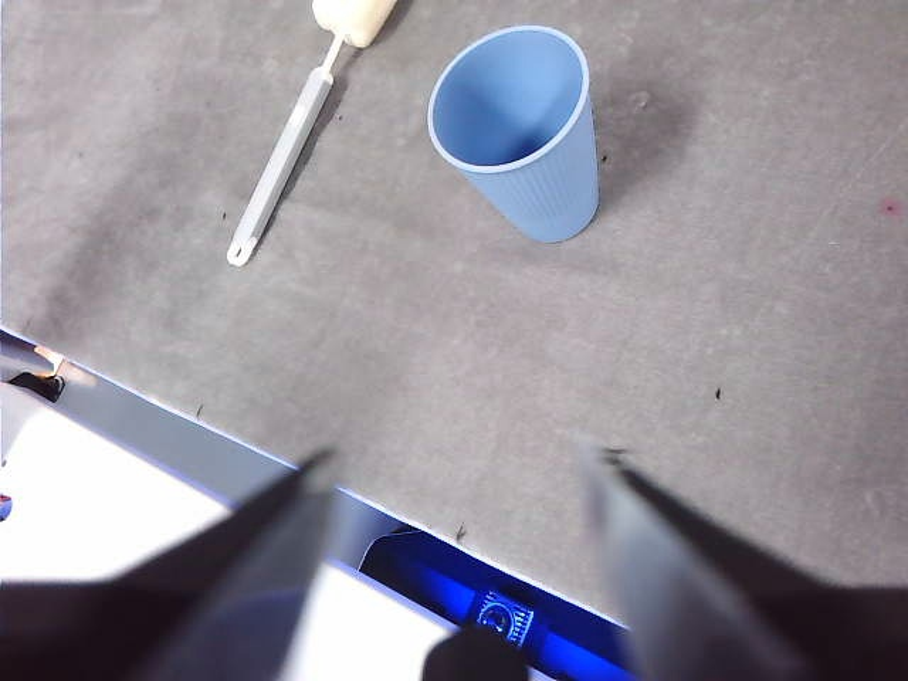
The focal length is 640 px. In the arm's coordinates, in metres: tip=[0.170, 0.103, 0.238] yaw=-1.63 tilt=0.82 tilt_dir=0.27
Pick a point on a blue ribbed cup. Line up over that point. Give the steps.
Blue ribbed cup: pixel (508, 105)
Where the gripper would land: (606, 548)
Gap right in the image ≈ -0.027 m
Gap up in the image ≈ 0.237 m
Image right, in the arm's axes = (cos(yaw), sin(yaw)) = (cos(-1.63), sin(-1.63)) = (-0.059, -0.998)
Image up, in the arm's axes = (-sin(yaw), cos(yaw)) = (0.998, -0.059)
Move = gap right × image right + gap up × image up = -0.027 × (-0.059, -0.998) + 0.237 × (0.998, -0.059) = (0.238, 0.013) m
New position = tip + move = (0.170, 0.103) + (0.238, 0.013) = (0.408, 0.116) m
Length of the move = √(0.238² + 0.013²) = 0.238 m
Lined up already (within 0.02 m)? 0.238 ≥ 0.02, so no
